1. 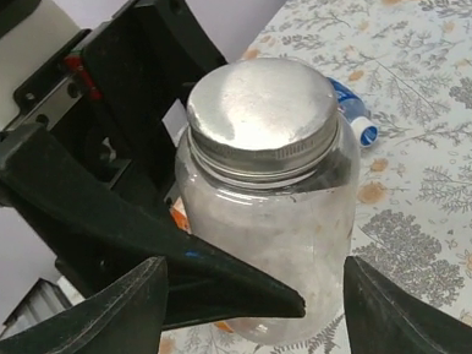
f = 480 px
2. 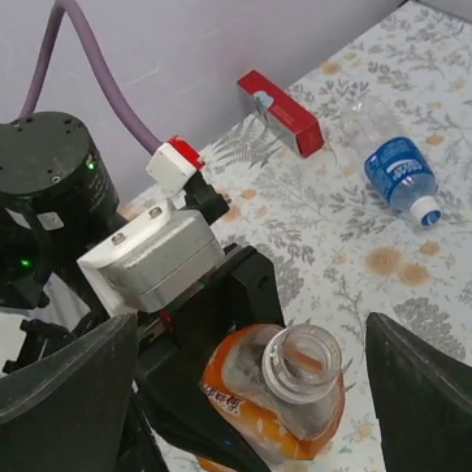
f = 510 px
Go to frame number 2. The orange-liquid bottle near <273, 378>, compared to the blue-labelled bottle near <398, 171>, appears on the left side in the image.
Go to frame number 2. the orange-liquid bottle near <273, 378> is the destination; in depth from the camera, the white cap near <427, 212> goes closer
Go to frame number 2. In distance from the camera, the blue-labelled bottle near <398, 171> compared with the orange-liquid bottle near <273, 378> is farther.
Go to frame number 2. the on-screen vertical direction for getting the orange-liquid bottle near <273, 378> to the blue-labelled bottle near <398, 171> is up
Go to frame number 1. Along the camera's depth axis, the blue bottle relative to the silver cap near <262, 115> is farther.
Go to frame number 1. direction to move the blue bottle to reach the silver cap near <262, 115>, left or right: left
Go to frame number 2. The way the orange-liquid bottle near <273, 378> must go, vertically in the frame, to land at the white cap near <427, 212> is up.
